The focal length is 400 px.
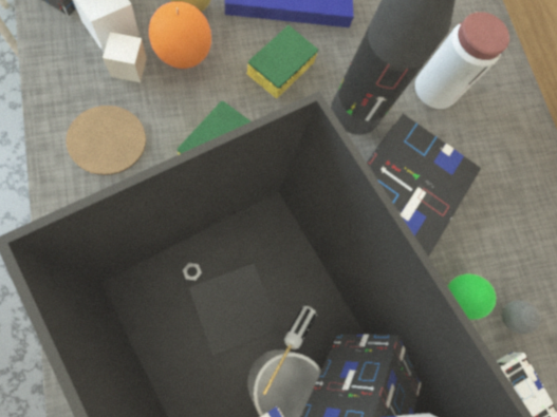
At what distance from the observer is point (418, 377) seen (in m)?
0.40

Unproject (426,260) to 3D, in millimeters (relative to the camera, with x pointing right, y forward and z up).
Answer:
(111, 298, -39)

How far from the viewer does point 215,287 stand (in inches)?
18.70

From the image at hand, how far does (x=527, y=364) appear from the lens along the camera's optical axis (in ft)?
1.59

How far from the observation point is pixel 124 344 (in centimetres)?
41.4

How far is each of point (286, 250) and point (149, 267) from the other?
17.1 cm

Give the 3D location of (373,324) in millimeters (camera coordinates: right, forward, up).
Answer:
(108, 447, -133)

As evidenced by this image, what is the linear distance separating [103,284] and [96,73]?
0.29 metres

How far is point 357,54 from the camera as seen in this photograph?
0.47m

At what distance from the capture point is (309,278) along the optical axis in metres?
0.50

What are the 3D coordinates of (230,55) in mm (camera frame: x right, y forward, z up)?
(-69, 588, 223)

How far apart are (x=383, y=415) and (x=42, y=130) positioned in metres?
0.51

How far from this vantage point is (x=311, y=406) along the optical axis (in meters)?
0.35

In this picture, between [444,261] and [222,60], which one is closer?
[444,261]

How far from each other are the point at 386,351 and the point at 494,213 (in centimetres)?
31.8

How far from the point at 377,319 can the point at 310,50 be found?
1.249 ft

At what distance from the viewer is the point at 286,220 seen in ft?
1.71

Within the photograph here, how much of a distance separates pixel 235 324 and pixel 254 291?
0.04 metres

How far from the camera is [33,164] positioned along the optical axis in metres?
0.50
